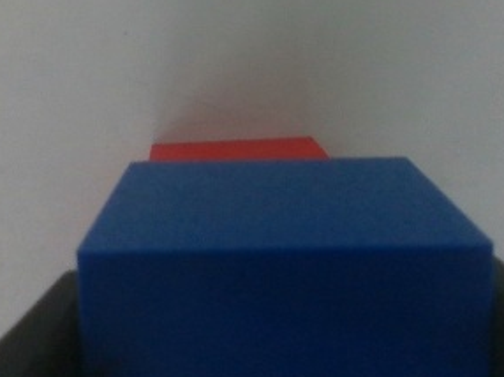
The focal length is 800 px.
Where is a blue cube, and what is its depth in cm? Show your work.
Position in the image: (288, 277)
Edges: (81, 301), (490, 301)
Span in the image = 490 - 81 = 409 px
True span ≈ 5.2 cm
Depth = focal length * true span / span in the image = 800 * 5.2 / 409 = 10.2 cm
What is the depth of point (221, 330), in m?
0.101
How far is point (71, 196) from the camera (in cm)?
23.8
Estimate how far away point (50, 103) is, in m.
0.234
